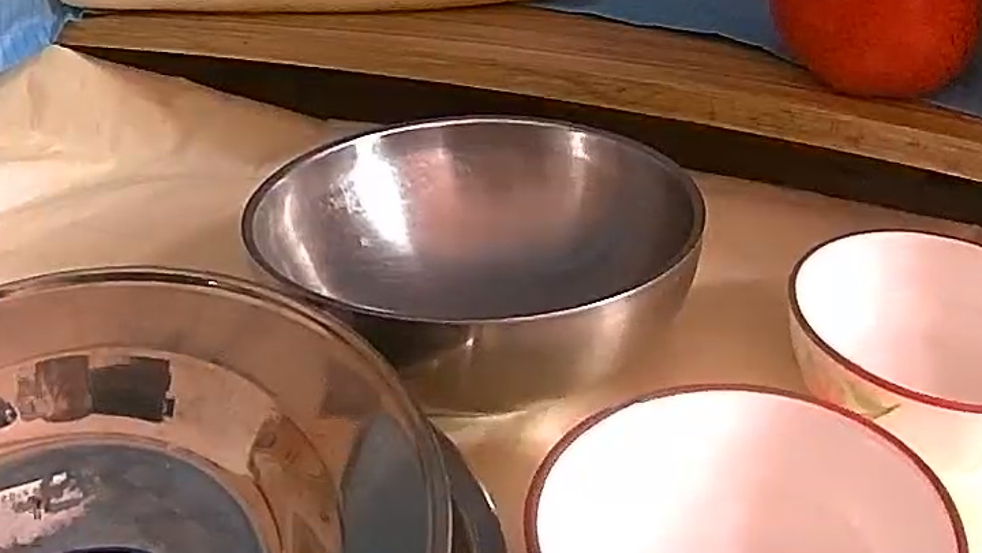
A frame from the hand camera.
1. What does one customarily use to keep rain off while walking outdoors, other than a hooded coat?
An umbrella
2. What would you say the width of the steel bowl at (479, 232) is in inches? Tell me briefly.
4.4 inches
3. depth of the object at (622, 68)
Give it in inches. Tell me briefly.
Close to 12.3 inches.
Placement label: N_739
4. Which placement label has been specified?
The specified placement label is N_739.
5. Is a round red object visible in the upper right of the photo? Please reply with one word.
Yes
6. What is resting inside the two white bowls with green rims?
The rims are dark red, and the bowls appear empty.
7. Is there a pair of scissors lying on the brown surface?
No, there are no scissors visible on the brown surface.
